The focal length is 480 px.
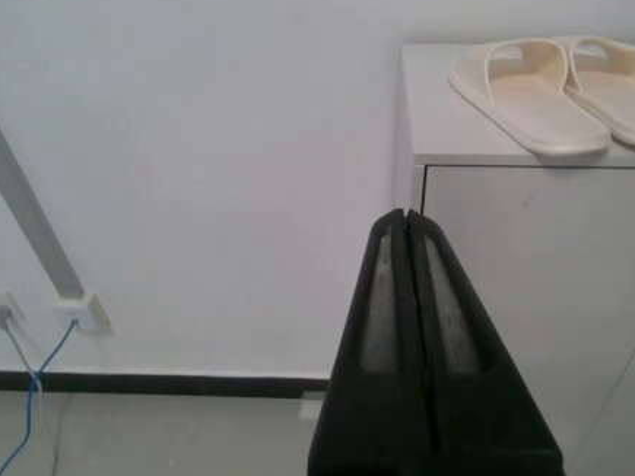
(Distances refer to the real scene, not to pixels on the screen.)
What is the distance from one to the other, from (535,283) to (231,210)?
39.2 centimetres

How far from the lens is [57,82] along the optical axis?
0.54 meters

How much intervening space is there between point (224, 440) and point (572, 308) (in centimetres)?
63.9

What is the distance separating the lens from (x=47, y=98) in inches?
21.64

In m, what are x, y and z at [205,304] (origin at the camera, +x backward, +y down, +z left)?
(-0.734, 0.100, 0.168)

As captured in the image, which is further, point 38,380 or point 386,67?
point 38,380

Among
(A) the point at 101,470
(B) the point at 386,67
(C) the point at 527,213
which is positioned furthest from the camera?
(A) the point at 101,470

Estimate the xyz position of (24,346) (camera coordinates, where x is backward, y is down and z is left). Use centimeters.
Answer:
(-82.9, 18.1, 48.4)

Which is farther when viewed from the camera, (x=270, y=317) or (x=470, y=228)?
(x=270, y=317)

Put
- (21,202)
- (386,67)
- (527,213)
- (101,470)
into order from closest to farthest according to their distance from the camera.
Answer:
1. (527,213)
2. (386,67)
3. (21,202)
4. (101,470)

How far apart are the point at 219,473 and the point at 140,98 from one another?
1.907 feet

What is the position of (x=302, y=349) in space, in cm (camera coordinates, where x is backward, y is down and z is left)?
(-78.4, 18.3, 2.4)

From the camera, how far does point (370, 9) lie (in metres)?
0.47

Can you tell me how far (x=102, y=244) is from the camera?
673mm

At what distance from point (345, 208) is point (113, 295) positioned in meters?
0.38

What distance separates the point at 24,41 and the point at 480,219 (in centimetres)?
49.0

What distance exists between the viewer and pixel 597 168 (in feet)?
0.94

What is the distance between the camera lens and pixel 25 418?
2.838ft

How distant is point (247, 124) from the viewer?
548 mm

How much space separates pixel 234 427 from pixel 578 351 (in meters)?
0.61

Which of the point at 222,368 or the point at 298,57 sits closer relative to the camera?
the point at 298,57

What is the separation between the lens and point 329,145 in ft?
1.81

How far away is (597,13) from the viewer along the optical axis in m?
0.45
